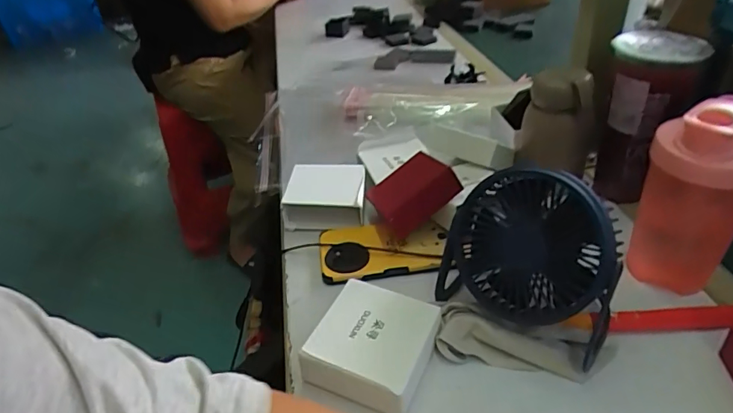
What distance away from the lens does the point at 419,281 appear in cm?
51.2

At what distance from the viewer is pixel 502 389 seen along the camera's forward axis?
390mm

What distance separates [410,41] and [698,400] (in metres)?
1.15

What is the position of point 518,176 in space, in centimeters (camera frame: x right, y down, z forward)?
(13.2, -2.6, 41.6)

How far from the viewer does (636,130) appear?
1.730 feet

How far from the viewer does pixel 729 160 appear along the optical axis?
14.65 inches

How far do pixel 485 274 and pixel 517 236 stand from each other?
0.05 m

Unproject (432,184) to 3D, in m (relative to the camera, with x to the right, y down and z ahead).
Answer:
(0.071, -0.023, 0.510)

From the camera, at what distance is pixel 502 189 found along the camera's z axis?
434 millimetres

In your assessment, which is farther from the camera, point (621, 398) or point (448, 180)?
point (448, 180)

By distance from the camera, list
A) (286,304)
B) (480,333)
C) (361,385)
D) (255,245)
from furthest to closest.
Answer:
(255,245)
(286,304)
(480,333)
(361,385)

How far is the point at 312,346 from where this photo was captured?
392 millimetres

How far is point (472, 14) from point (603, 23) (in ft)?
3.27

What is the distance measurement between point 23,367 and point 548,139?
0.57m

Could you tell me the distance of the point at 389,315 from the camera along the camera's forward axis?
1.354ft

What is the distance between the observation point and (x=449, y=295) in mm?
480

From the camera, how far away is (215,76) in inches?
53.32

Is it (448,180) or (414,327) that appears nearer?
(414,327)

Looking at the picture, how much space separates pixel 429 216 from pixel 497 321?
153mm

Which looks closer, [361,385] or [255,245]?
[361,385]

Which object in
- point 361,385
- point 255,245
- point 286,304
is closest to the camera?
point 361,385

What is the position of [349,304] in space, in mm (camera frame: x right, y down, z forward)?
(-15, 88, 429)

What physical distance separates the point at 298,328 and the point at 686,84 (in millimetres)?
475
